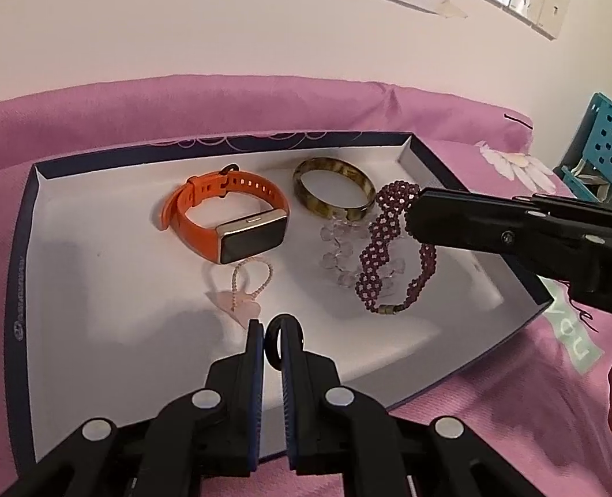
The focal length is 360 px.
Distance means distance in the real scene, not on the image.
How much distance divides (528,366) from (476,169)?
221 mm

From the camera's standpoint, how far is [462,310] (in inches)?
8.38

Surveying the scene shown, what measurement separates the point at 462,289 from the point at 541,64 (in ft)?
1.543

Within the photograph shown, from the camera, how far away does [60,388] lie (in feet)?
0.390

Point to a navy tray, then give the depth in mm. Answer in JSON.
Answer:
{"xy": [18, 270], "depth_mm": 125}

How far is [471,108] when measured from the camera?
408 millimetres

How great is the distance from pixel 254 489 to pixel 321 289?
0.362ft

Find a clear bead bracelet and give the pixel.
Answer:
(337, 253)

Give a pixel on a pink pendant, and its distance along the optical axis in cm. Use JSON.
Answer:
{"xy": [241, 299], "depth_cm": 17.2}

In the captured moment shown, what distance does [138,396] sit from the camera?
0.427 ft

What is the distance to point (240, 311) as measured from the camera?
16.9 cm

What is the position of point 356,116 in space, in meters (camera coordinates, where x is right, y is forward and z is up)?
(0.052, 0.331, 0.130)

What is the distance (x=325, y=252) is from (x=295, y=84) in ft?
0.553

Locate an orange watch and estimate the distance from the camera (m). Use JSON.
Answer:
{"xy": [231, 224], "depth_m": 0.176}

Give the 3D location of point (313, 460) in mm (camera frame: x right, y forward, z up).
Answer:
(3, 67, -46)

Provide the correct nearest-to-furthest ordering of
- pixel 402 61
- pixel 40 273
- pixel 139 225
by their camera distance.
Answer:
pixel 40 273, pixel 139 225, pixel 402 61

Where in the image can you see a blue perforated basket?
[605,155]

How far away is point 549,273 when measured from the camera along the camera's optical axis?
0.096m

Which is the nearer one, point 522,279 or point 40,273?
point 40,273

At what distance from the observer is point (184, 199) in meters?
0.195

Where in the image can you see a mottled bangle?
[332,192]

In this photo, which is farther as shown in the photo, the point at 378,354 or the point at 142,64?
the point at 142,64

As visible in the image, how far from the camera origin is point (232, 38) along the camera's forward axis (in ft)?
0.816
